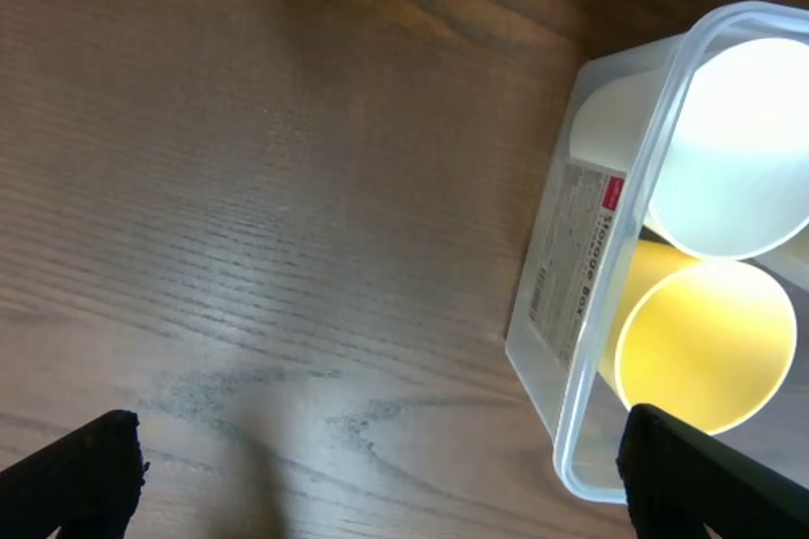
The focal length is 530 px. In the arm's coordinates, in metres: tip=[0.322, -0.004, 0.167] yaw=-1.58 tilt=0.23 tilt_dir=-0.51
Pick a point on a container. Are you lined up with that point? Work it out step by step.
Container: at (559, 360)
Going straight down, the gripper lands at: (330, 226)
Offset right in the picture ≈ 0.089 m
Offset up in the picture ≈ -0.039 m
Picture right, in the arm's axes = (cos(yaw), sin(yaw)) = (cos(-1.58), sin(-1.58)) = (-0.009, -1.000)
Picture up, in the arm's axes = (-sin(yaw), cos(yaw)) = (1.000, -0.009)
Move = offset right × picture right + offset up × picture up = 0.089 × (-0.009, -1.000) + (-0.039) × (1.000, -0.009) = (-0.040, -0.089) m
New position = tip + move = (0.322, -0.004) + (-0.040, -0.089) = (0.282, -0.093) m
Length of the move = √((-0.040)² + (-0.089)²) = 0.098 m
Lined up (within 0.02 m)? 0.098 ≥ 0.02, so no
